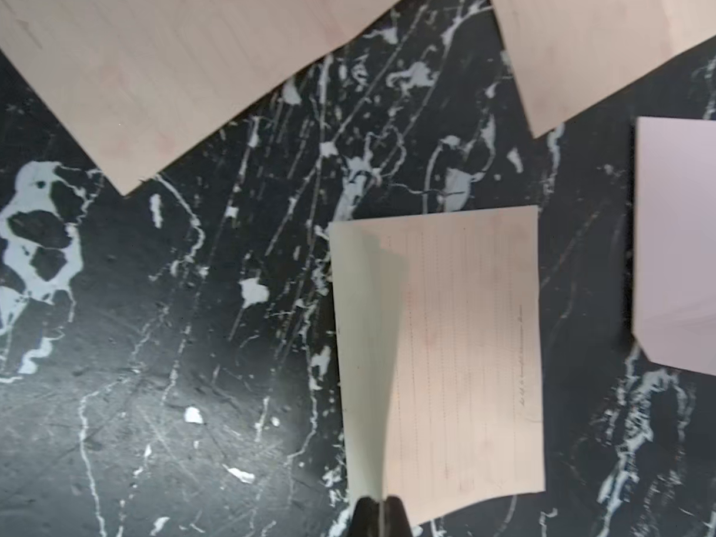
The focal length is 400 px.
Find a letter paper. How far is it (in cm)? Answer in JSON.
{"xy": [471, 362], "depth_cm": 19.6}
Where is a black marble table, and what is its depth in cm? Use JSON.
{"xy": [80, 422], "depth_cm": 14.2}
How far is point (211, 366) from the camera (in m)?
0.156
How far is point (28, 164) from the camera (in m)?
0.130
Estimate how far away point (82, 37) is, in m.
0.129
